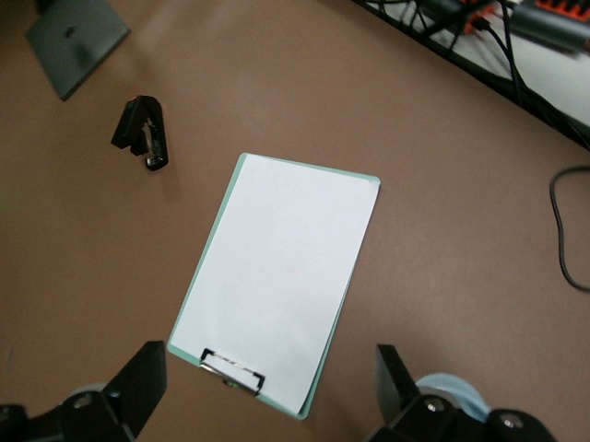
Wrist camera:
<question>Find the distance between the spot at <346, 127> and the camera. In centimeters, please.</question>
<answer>49.7 cm</answer>
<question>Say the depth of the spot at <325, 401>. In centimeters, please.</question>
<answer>40.6 cm</answer>
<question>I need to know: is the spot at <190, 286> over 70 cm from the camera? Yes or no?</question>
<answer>No</answer>
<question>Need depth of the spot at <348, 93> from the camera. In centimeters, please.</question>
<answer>51.2 cm</answer>
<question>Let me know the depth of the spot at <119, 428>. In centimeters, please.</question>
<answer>8.9 cm</answer>
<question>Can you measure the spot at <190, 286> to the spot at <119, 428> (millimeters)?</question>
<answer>441 mm</answer>
